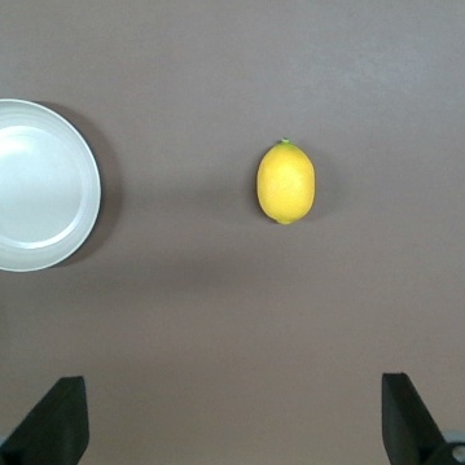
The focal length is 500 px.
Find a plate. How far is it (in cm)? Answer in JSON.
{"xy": [13, 171], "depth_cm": 58.0}
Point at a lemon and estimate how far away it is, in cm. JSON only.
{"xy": [286, 170], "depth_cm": 52.4}
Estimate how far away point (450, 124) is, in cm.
56.9
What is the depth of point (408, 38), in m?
0.554
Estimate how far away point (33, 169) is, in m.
0.579
